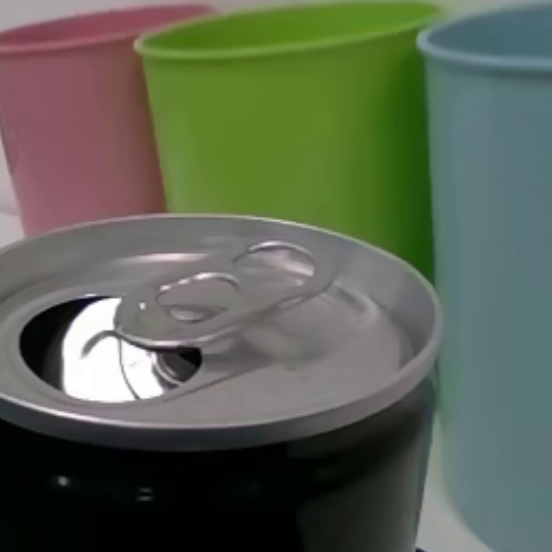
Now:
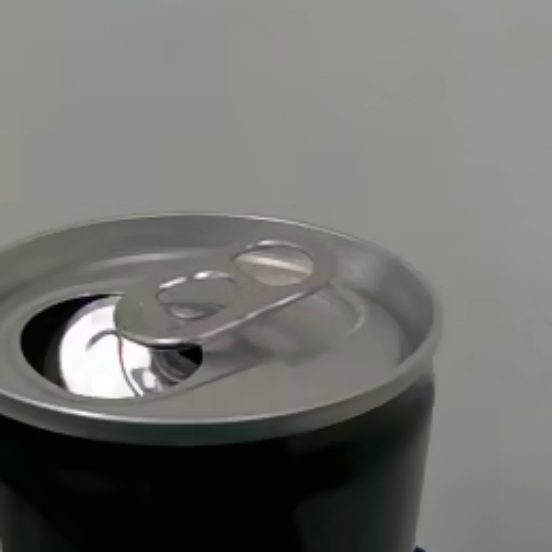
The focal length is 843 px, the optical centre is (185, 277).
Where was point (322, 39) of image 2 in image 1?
out of view
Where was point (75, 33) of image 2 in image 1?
out of view
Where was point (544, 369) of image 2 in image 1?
out of view
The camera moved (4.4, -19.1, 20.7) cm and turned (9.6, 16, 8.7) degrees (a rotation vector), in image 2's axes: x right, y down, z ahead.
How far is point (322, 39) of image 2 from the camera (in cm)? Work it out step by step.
Match in image 1: out of view, so can't triangulate
Depth: about 21.0 cm
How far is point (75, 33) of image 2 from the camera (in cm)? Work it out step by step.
Match in image 1: out of view, so can't triangulate
Depth: about 23.2 cm
